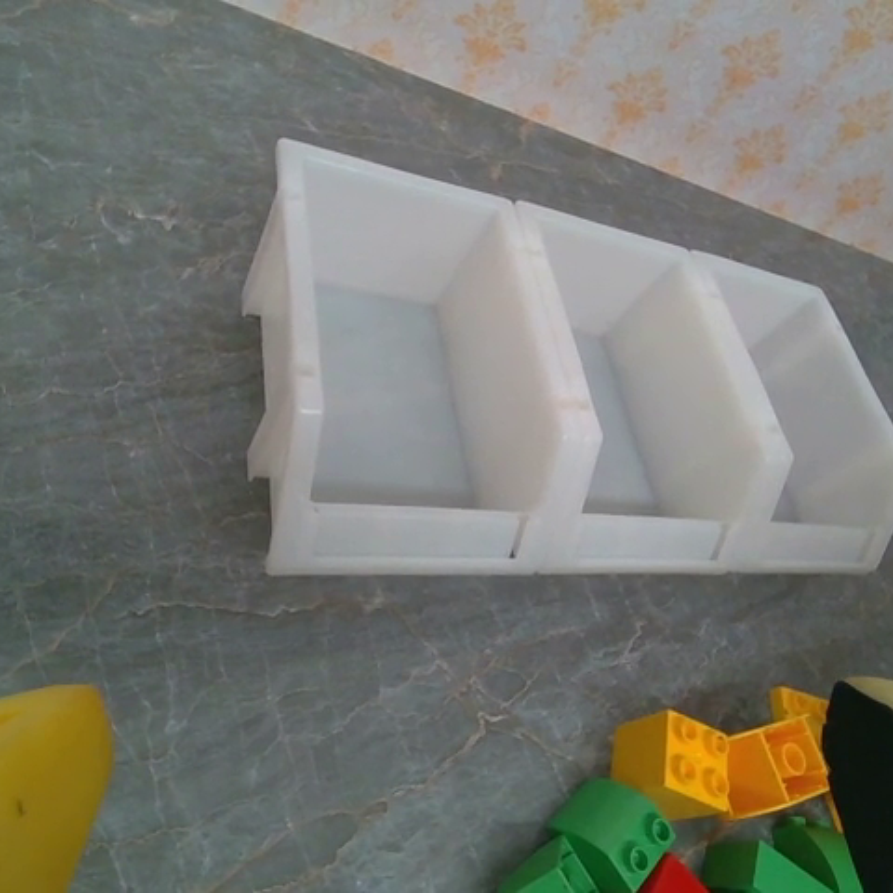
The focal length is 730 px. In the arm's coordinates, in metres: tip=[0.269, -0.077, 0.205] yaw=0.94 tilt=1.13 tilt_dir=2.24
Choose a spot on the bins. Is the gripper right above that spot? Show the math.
Bins: at (546, 402)
Spot straight below the gripper: (183, 858)
Gap right in the picture ≈ 0.103 m
Gap up in the picture ≈ 0.169 m
Picture right, in the arm's axes = (cos(yaw), sin(yaw)) = (cos(0.94), sin(0.94)) = (0.590, 0.808)
Picture up, in the arm's axes = (-sin(yaw), cos(yaw)) = (-0.808, 0.590)
Move = gap right × picture right + gap up × picture up = 0.103 × (0.590, 0.808) + 0.169 × (-0.808, 0.590) = (-0.076, 0.183) m
Goal = tip + move = (0.269, -0.077) + (-0.076, 0.183) = (0.193, 0.106) m
Distance to move = √((-0.076)² + 0.183²) = 0.198 m
Lined up (within 0.02 m)? 0.198 ≥ 0.02, so no
